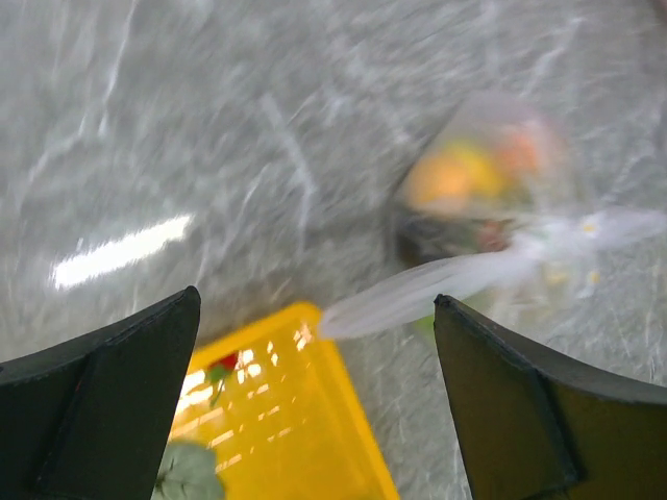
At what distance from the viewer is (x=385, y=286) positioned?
302 millimetres

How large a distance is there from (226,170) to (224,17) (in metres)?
0.136

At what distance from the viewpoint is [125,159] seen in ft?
1.127

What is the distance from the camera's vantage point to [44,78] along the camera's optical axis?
0.323 metres

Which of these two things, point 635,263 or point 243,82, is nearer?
point 243,82

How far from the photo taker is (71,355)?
0.085 m

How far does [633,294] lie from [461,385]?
54.9 cm

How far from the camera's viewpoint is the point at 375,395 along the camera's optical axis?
426 millimetres

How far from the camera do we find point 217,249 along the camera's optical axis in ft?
1.215

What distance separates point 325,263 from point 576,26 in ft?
1.371

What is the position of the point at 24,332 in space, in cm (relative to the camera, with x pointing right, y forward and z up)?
(-25.0, 32.8, -6.5)

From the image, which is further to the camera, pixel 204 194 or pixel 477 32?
pixel 477 32

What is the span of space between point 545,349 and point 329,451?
1.205 feet

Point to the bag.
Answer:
[490,198]

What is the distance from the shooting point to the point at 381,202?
41.7cm

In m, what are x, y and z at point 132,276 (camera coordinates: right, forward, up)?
(-0.172, 0.350, -0.021)

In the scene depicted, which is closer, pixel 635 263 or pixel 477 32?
pixel 477 32

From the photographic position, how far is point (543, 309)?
34.8 centimetres
